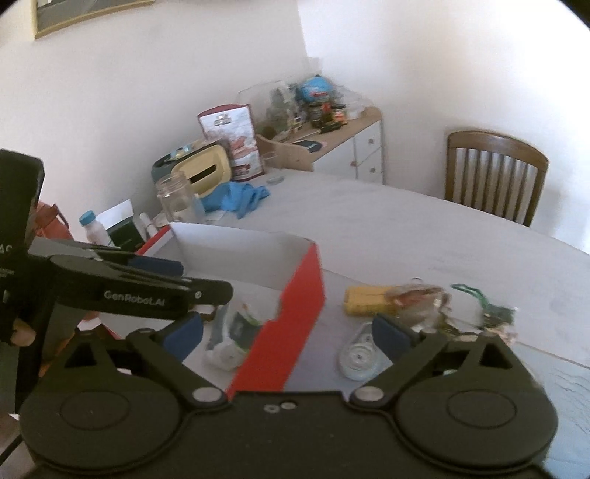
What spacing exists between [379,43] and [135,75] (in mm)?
942

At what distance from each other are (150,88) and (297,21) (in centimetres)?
81.8

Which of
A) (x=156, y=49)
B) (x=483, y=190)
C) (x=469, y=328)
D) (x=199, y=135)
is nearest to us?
(x=469, y=328)

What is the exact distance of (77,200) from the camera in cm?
57.6

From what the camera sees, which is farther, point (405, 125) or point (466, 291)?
point (405, 125)

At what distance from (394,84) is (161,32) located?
92.5cm

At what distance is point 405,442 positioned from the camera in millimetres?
40

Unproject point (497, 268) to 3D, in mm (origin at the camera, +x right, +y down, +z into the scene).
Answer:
(345, 29, 361)

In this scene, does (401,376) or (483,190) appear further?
(483,190)

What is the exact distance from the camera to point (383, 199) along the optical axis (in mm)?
573

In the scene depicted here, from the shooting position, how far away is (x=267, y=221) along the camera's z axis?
59.1cm

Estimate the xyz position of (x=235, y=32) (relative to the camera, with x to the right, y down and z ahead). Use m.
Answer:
(-0.201, -0.807, 0.761)

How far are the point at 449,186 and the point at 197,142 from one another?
96.4 cm

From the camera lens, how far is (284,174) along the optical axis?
2.522 ft

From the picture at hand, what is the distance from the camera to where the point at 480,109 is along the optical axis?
78.4 centimetres

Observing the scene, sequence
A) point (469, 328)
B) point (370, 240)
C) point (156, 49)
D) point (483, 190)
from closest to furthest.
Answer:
1. point (469, 328)
2. point (370, 240)
3. point (156, 49)
4. point (483, 190)

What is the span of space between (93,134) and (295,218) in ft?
1.952

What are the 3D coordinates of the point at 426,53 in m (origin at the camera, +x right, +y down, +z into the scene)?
(0.542, -0.785, 0.778)

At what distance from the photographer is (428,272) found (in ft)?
1.292

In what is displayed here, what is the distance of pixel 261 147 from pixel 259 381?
0.743 m

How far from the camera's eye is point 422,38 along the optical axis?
743 millimetres

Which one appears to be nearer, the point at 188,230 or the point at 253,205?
the point at 188,230

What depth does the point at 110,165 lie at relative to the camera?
24.60 inches
